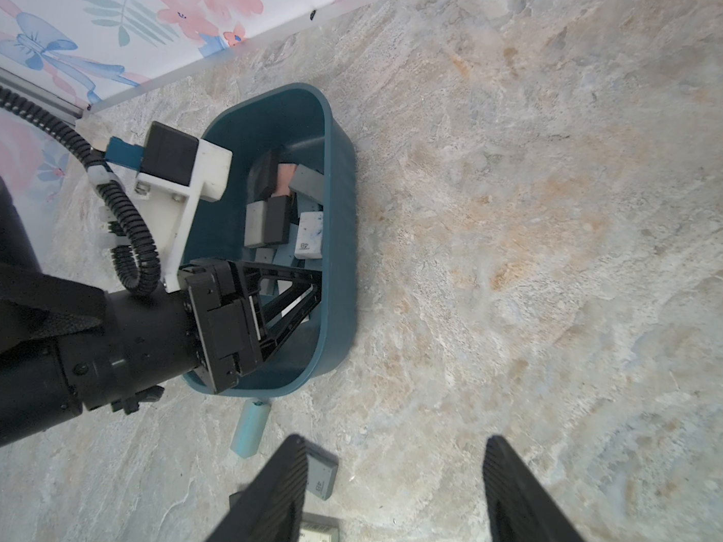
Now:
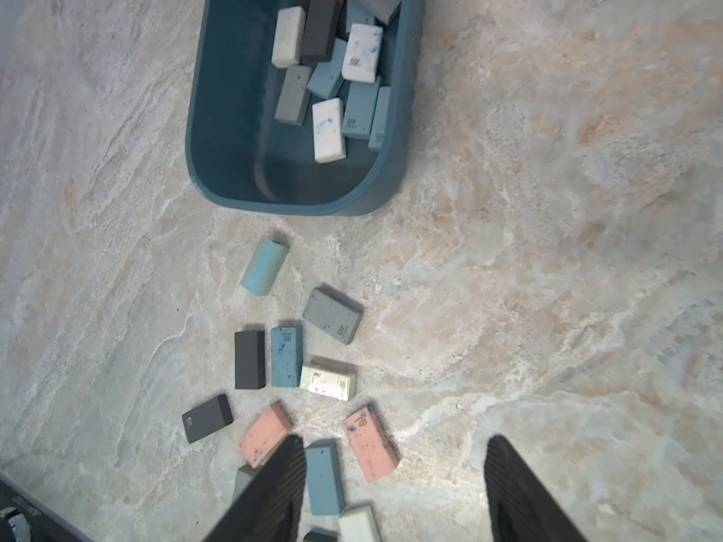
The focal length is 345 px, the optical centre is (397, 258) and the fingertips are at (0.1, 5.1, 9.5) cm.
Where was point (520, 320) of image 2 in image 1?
[472, 459]
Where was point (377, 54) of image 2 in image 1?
[322, 235]
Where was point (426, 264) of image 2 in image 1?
[385, 411]
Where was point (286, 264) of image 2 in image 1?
[269, 422]
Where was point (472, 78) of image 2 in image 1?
[400, 242]
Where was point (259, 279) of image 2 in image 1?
[246, 440]
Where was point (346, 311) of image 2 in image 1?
[322, 467]
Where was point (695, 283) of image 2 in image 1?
[614, 409]
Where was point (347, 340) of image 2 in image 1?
[325, 496]
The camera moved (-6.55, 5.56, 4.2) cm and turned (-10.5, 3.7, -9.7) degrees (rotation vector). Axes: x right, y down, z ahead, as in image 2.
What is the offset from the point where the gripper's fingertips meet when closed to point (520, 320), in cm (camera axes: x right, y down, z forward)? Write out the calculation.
Match in image 1: (472, 459)
Lens distortion: small
Corrected for the turn = (472, 459) rotated by (10.5, -3.7, 9.7) degrees = (417, 387)
Shift in x = 417 - 520 = -103 px
Pixels from centre = 417 - 397 = 20 px
Depth = (focal length * move right - pixels from centre * move ahead) / shift = (345 * (-6.55) - 20 * 4.2) / (-103) = (-2259.75 - 84) / (-103) = -2343.75 / (-103) = 22.8 cm
Right of the camera: about 8.2 cm
Down from the camera: about 3.8 cm
Offset = (right, down, depth) - fingertips = (8.2, 3.8, 22.8) - (0.1, 5.1, 9.5) = (8.1, -1.3, 13.3) cm
Is that point where the fingertips would close? no
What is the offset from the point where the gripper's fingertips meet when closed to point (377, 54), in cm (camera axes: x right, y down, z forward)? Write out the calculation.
Match in image 1: (322, 235)
Lens distortion: small, but non-square pixels can throw off triangulation
Estimated depth: about 26.4 cm
Right of the camera: about -1.5 cm
Down from the camera: about -14.6 cm
Offset = (right, down, depth) - fingertips = (-1.5, -14.6, 26.4) - (0.1, 5.1, 9.5) = (-1.6, -19.7, 16.9) cm
Is that point where the fingertips would close? no
